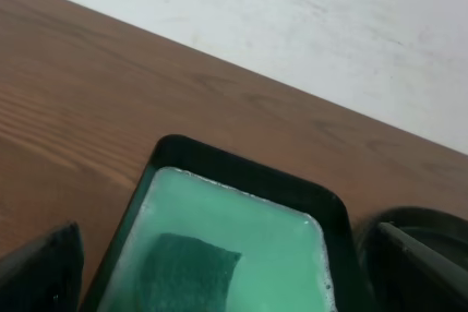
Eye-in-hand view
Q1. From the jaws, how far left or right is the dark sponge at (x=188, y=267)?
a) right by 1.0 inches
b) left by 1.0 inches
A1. b

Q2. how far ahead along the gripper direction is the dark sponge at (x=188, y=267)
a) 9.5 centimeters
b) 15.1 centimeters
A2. a

